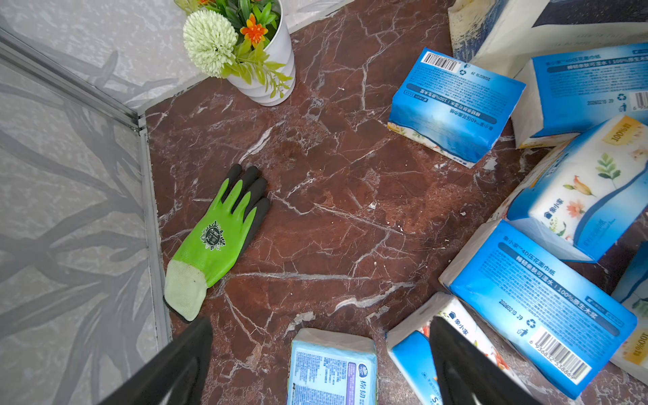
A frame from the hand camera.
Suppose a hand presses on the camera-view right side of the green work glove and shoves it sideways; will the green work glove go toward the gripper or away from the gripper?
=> away from the gripper
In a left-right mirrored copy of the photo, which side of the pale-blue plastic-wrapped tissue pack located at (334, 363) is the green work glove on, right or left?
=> right
